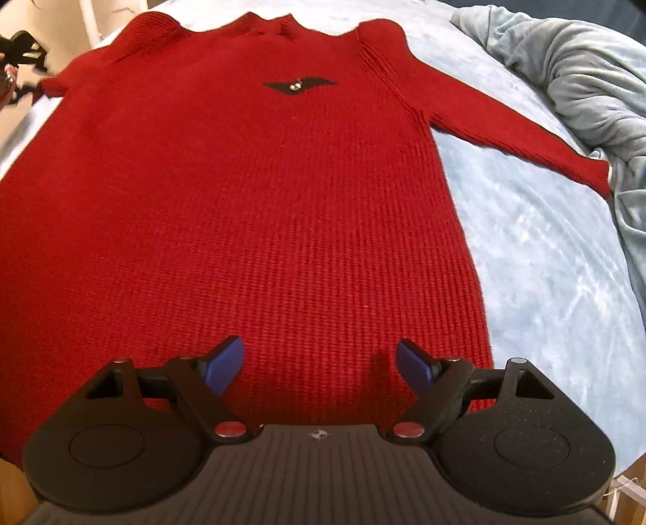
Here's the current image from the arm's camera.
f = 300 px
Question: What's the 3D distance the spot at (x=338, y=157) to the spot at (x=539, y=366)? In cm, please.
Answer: 25 cm.

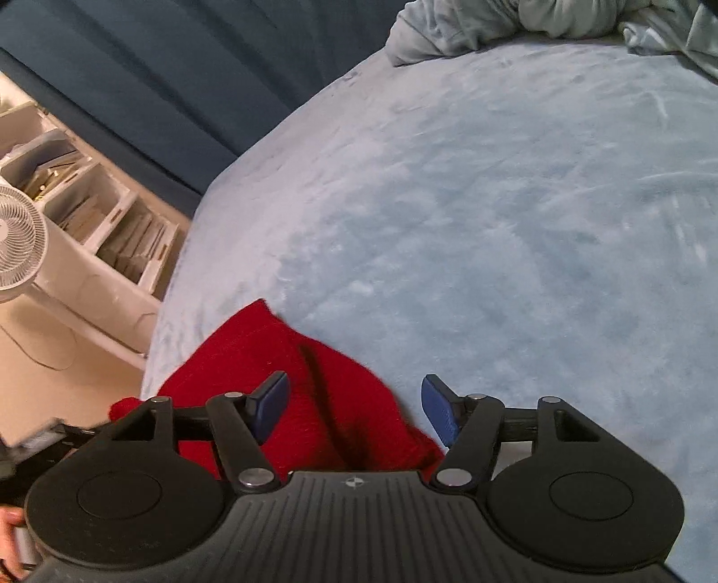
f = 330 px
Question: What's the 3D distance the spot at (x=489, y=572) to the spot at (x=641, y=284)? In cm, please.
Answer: 20 cm.

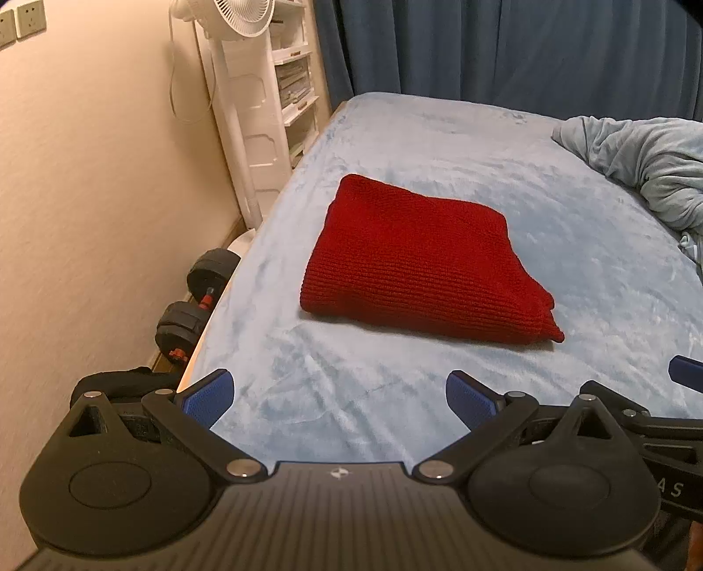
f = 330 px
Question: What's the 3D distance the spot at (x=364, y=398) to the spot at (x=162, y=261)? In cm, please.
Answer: 80 cm.

